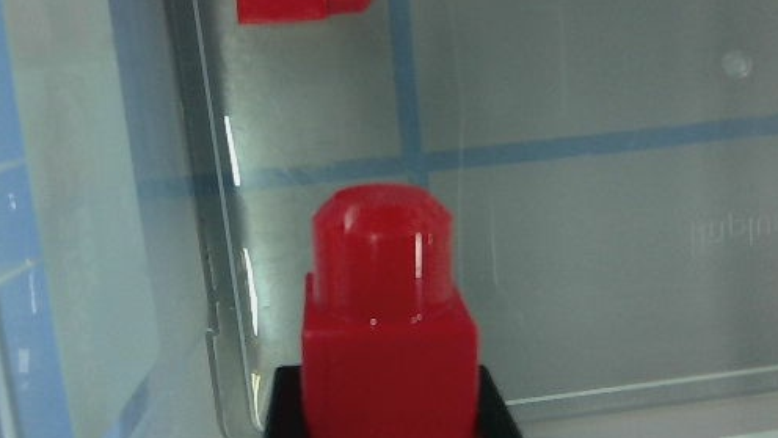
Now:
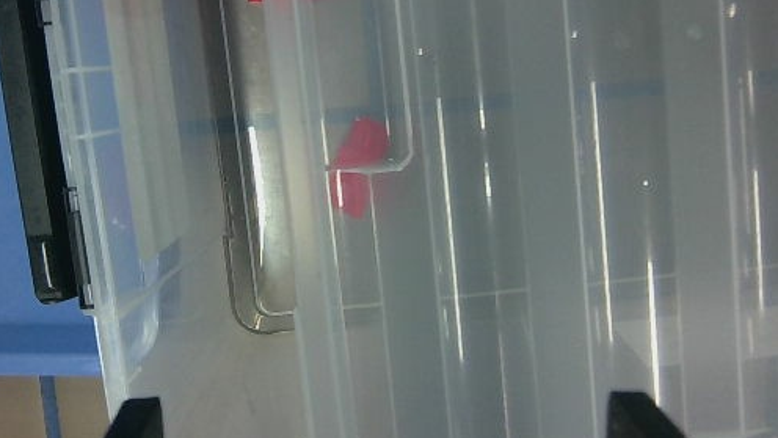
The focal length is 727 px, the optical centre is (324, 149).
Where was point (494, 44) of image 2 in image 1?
[566, 76]
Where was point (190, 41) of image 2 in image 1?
[155, 79]
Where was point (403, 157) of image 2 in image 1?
hidden
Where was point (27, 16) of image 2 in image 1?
out of view
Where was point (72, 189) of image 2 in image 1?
out of view
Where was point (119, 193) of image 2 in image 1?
[44, 360]
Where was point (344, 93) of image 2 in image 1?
[365, 142]
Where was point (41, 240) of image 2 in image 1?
out of view
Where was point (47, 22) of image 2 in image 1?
out of view
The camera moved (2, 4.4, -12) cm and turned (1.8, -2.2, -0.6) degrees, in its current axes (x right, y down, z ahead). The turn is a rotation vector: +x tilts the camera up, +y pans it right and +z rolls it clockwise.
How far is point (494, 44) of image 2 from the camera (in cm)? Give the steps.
Same point in image 1: (566, 76)
Lens distortion: small
Corrected for the turn = (566, 76) rotated by (-1.8, 2.2, 0.6) degrees = (597, 101)
Disparity in x = 597 − 494 = 103 px
Pixels from centre = 597 − 324 = 273 px
Depth = (focal length × move right − pixels from centre × move ahead) / disparity = (727 × 2 − 273 × (-12)) / 103 = (1454 − (-3276)) / 103 = 4730 / 103 = 45.9 cm
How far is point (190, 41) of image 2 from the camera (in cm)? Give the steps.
Same point in image 1: (155, 79)
Lens distortion: small
Corrected for the turn = (155, 79) rotated by (-1.8, 2.2, 0.6) degrees = (185, 101)
Disparity in y = 101 − 41 = 60 px
Pixels from centre = 101 − 149 = -48 px
Depth = (focal length × move down − pixels from centre × move ahead) / disparity = (727 × 4.4 − (-48) × (-12)) / 60 = (3198.8 − 576) / 60 = 2622.8 / 60 = 43.7 cm
